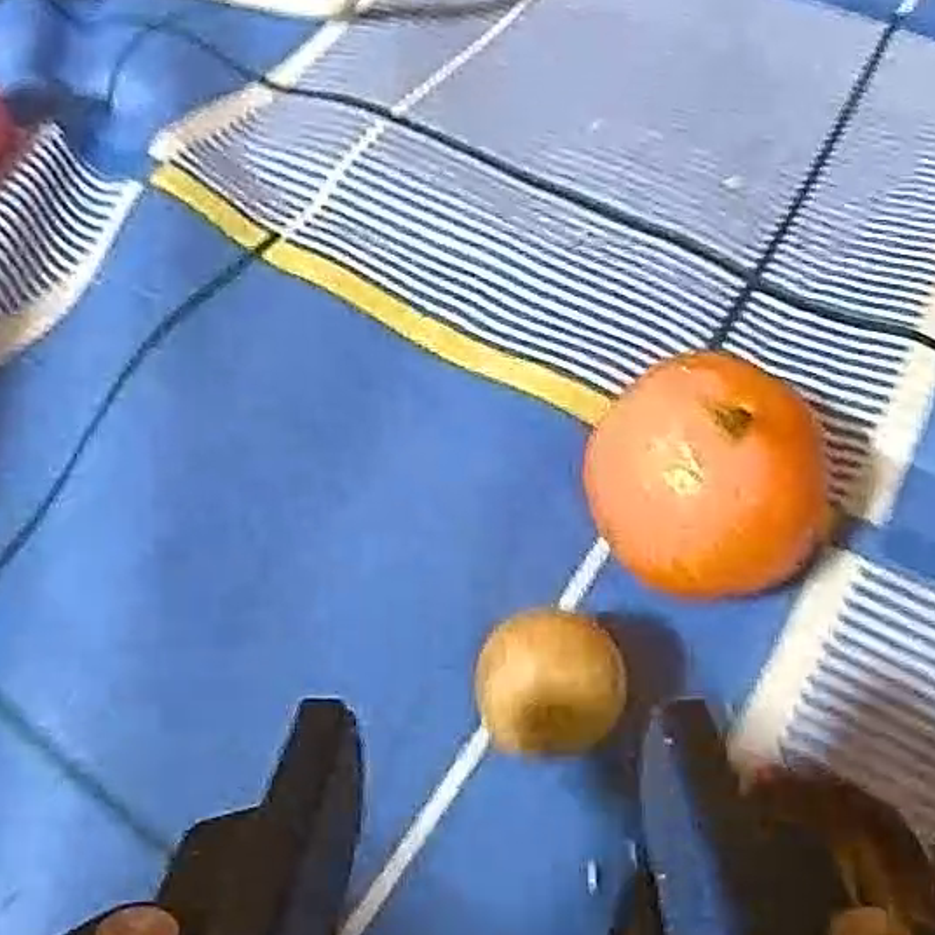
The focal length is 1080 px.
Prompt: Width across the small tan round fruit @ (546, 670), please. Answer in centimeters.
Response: 2.2 cm, roughly.

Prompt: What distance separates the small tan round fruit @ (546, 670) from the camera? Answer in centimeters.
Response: Maybe 15.6 cm.

